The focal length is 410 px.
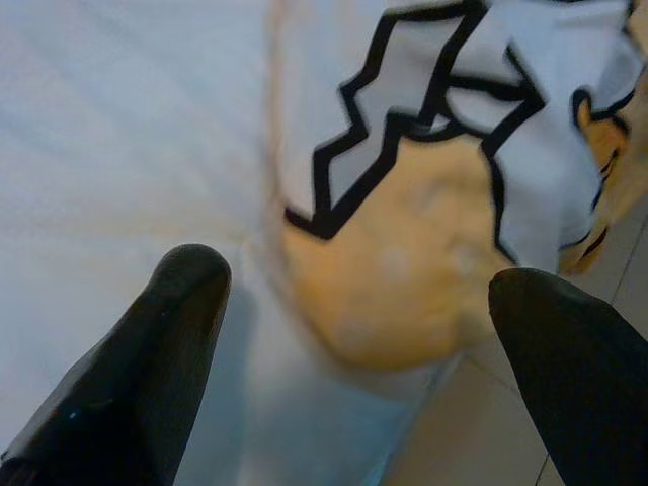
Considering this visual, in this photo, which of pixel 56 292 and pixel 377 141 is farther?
pixel 377 141

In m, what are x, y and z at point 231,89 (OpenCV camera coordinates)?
(-0.033, -0.053, 0.141)

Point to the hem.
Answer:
[393, 379]

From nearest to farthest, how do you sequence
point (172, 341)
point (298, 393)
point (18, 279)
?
point (172, 341) → point (18, 279) → point (298, 393)

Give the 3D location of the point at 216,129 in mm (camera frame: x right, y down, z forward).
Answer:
(-37, -38, 137)

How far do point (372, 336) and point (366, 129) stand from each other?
0.066 metres

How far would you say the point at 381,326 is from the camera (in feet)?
0.413

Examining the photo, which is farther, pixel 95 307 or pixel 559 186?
pixel 559 186

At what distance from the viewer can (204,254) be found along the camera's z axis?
95 mm

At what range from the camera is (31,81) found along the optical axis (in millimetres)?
123

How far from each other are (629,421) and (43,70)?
0.167 m

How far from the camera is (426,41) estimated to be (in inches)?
5.64

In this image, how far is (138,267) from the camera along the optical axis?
0.395 feet

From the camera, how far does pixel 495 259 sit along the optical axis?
14.2 cm

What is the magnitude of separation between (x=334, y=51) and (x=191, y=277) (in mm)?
100

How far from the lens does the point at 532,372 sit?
8.4 centimetres

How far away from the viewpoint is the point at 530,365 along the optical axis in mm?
85

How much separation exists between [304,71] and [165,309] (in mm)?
102
